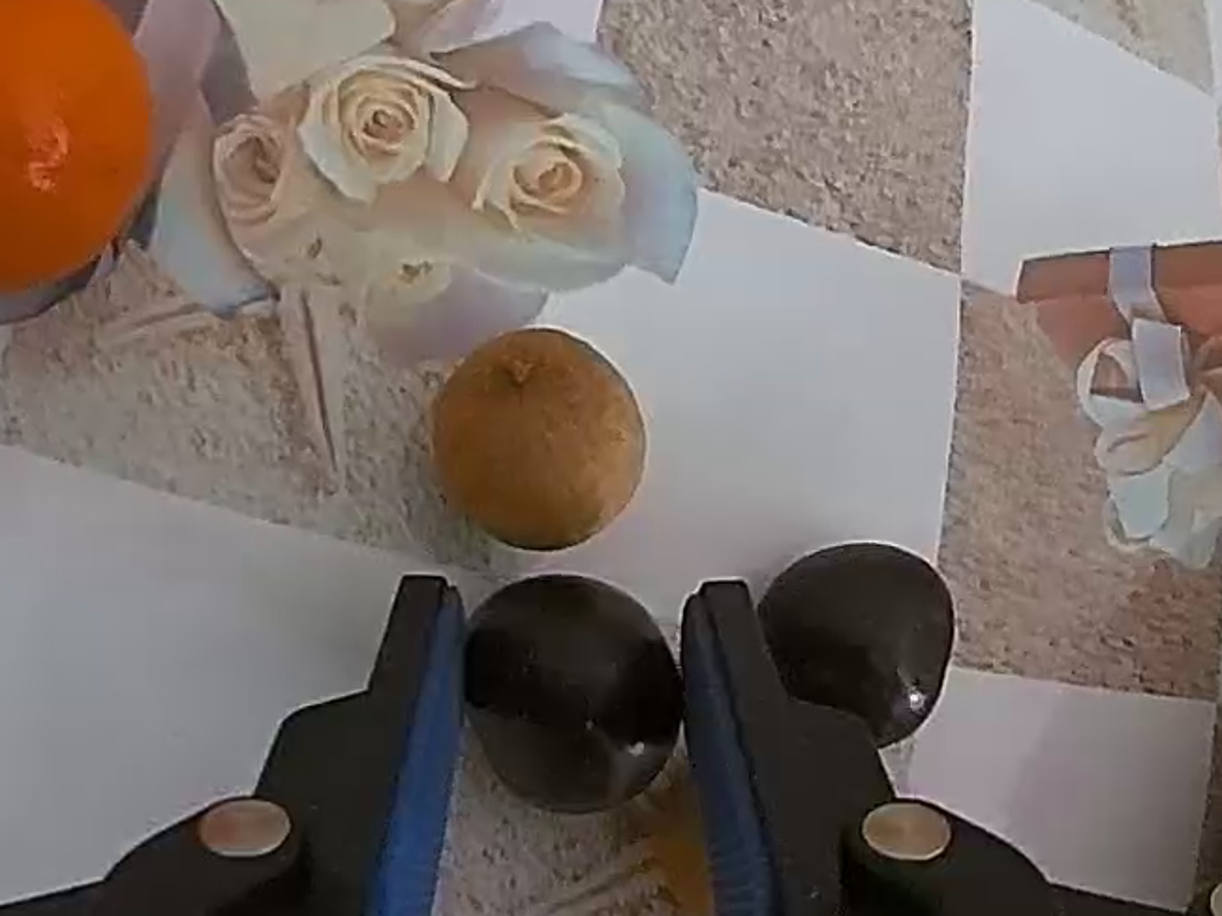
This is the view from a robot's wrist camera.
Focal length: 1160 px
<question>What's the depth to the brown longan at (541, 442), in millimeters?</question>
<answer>130 mm or so.</answer>
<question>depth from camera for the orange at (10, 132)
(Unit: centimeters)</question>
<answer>About 11.1 cm.</answer>
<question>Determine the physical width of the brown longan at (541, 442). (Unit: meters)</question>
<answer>About 0.026 m across.</answer>
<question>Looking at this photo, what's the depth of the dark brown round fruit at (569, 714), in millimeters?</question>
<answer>Roughly 117 mm from the viewpoint.</answer>
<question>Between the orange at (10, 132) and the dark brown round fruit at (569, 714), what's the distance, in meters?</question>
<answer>approx 0.085 m</answer>
